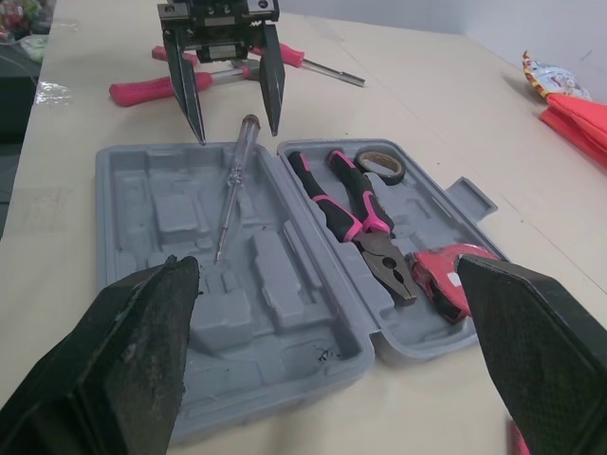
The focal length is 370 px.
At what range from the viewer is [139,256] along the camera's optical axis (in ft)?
0.675

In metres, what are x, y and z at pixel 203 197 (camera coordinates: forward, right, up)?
(0.251, -0.069, 0.022)

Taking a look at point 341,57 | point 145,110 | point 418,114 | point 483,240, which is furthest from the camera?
point 341,57

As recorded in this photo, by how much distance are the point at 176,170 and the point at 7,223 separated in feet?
0.348

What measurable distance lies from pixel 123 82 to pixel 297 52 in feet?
0.735

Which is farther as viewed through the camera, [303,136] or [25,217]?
[303,136]

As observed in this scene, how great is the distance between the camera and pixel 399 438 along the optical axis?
171 mm

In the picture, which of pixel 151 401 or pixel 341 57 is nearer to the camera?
pixel 151 401

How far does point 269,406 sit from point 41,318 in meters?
0.120

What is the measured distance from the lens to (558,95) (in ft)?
1.728

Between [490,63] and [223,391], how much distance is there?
2.556ft

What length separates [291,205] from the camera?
0.250 meters

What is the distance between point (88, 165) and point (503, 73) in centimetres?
70.1

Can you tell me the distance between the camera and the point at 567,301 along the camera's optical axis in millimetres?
65

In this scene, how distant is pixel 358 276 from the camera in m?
0.219

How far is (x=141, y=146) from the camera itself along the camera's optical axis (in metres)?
0.265

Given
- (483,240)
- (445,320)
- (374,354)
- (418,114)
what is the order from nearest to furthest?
(374,354), (445,320), (483,240), (418,114)

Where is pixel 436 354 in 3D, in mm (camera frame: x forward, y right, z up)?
(191, 68, -65)

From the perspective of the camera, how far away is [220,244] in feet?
0.735

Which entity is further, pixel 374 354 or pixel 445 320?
pixel 445 320

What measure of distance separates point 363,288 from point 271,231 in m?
0.066

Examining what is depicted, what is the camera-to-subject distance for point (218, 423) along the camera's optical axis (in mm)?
145

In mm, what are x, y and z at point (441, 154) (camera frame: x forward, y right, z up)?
(387, 144, 79)
